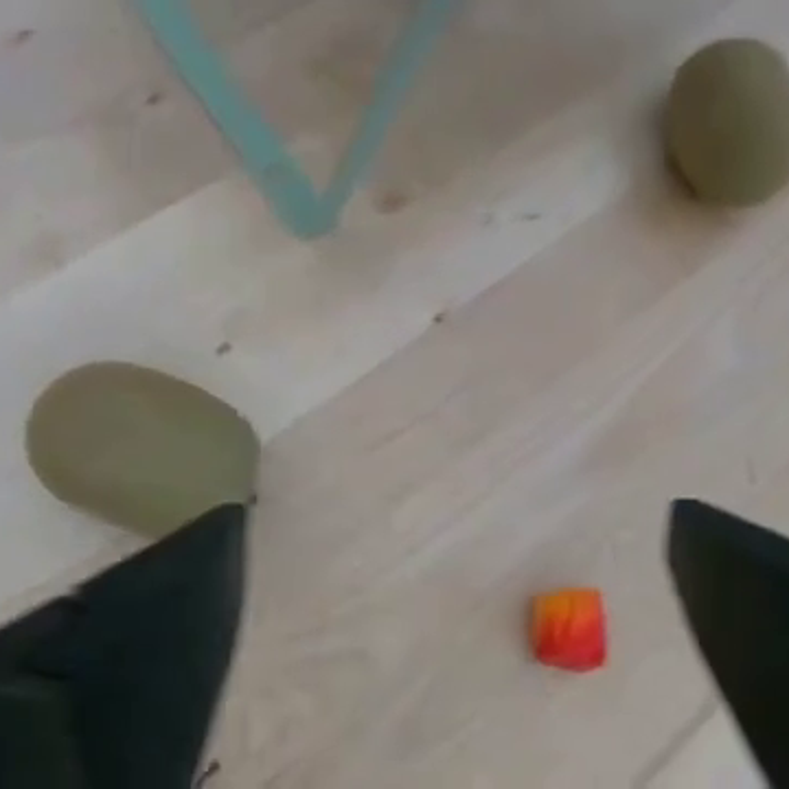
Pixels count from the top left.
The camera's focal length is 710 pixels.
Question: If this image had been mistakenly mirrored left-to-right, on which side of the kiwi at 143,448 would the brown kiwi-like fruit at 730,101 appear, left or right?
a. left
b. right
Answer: a

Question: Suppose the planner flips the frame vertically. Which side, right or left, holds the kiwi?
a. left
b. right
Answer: a

